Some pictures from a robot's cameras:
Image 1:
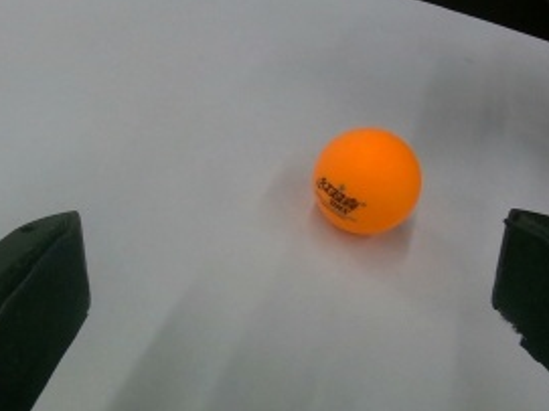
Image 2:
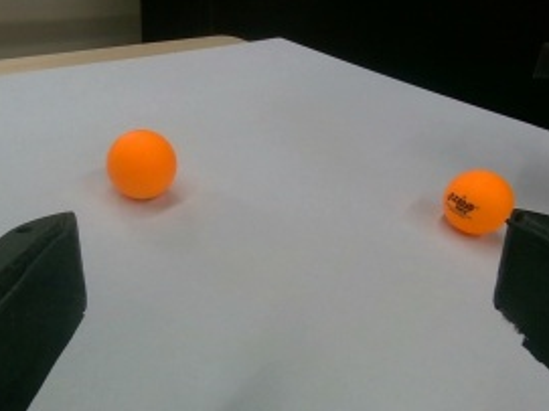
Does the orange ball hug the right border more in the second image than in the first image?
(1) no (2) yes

(1) no

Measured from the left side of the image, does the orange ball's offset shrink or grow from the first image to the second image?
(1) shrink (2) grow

(1) shrink

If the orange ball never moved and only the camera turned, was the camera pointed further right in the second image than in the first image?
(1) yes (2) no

(1) yes

